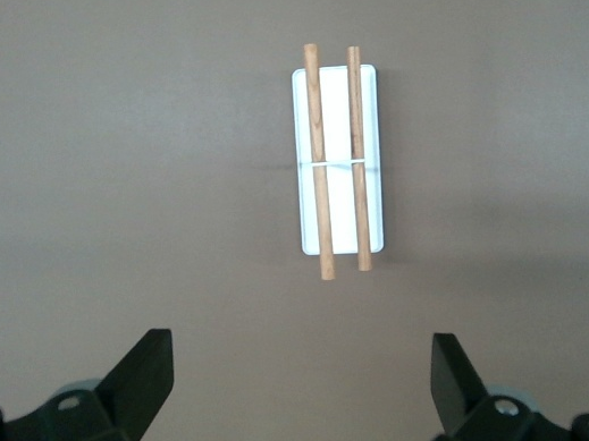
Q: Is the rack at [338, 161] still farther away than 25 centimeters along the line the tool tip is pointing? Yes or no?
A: Yes
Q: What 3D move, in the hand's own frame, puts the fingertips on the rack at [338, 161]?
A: 19 millimeters to the right / 67 millimeters up / 330 millimeters forward
